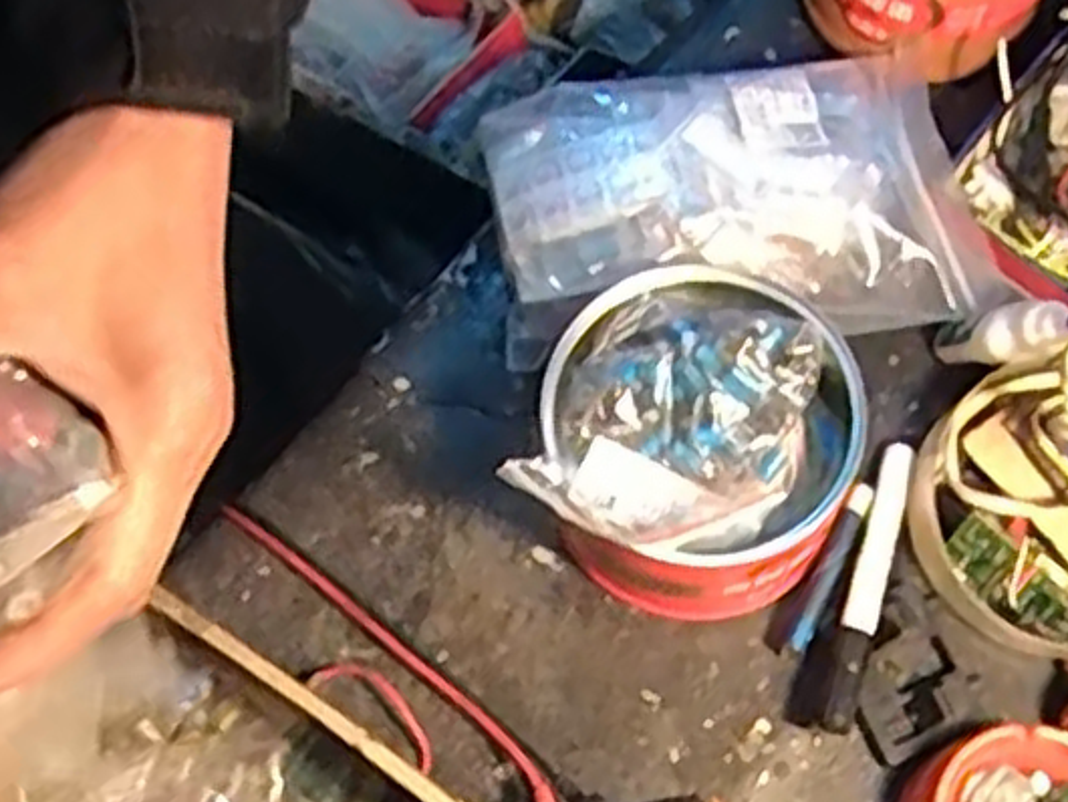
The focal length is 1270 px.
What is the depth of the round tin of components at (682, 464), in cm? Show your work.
Edge pixels: (773, 284), (612, 595)
Real span ~ 14.8 cm
Apparent span = sqrt((773 - 612)**2 + (595 - 284)**2) = 350 px
Distance = focal length * real span / apparent span = 1270 * 14.8 / 350 = 53.7 cm
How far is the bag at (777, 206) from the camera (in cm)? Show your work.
Edge pixels: (500, 244), (968, 203)
Real span ~ 22.2 cm
Apparent span = sqrt((968 - 500)**2 + (244 - 203)**2) = 470 px
Distance = focal length * real span / apparent span = 1270 * 22.2 / 470 = 60.0 cm
